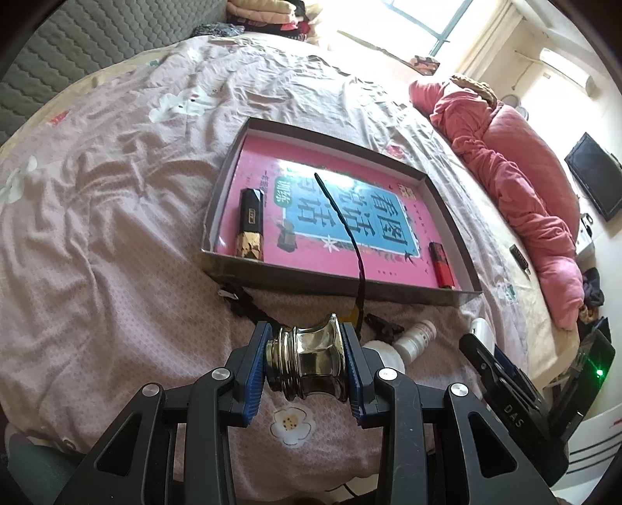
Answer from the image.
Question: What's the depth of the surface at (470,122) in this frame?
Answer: Approximately 65.5 centimeters.

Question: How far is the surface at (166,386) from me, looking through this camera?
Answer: Approximately 12.2 centimeters.

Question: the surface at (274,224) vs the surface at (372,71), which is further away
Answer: The surface at (372,71).

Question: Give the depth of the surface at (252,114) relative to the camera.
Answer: Approximately 34.7 centimeters.

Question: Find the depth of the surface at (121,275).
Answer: Approximately 14.6 centimeters.

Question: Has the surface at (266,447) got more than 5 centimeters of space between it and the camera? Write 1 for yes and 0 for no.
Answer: 1

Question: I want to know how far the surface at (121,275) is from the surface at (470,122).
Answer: Approximately 110.2 centimeters.

